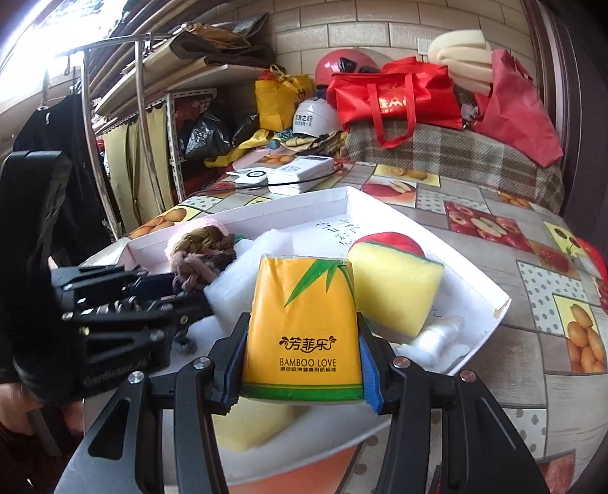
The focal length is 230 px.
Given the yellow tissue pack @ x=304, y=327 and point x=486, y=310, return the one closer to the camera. It looks like the yellow tissue pack @ x=304, y=327 is nearer.
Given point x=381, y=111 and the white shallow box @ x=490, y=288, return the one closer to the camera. It looks like the white shallow box @ x=490, y=288 is nearer.
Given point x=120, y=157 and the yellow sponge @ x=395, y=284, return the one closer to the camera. It looks like the yellow sponge @ x=395, y=284 is nearer.
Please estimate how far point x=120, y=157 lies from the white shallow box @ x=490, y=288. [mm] roughly 1704 millimetres
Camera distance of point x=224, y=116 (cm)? I'd say 88 centimetres.
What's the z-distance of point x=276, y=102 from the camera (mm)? I'd say 734 millimetres.
